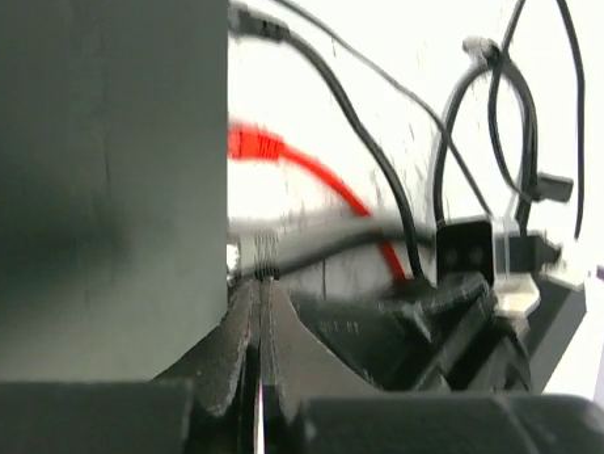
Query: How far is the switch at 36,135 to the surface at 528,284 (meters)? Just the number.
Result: 0.239
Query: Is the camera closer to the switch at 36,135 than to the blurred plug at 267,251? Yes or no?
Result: Yes
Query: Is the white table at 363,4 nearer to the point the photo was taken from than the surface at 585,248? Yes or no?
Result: Yes
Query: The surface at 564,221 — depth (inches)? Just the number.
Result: 19.0
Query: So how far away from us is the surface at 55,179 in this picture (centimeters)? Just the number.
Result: 13.7
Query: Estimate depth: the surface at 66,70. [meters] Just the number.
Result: 0.134
